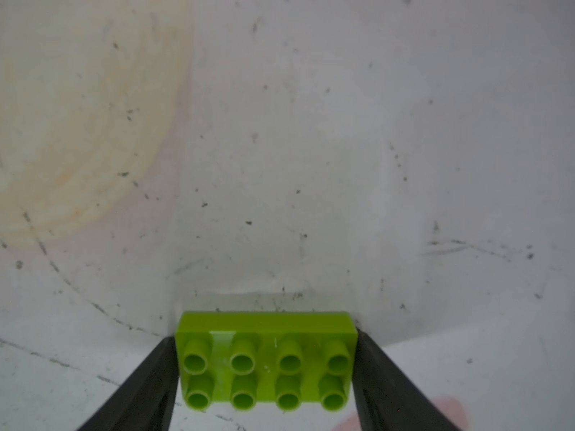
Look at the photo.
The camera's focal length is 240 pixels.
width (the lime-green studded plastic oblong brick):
0.032 m
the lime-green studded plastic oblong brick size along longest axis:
0.060 m
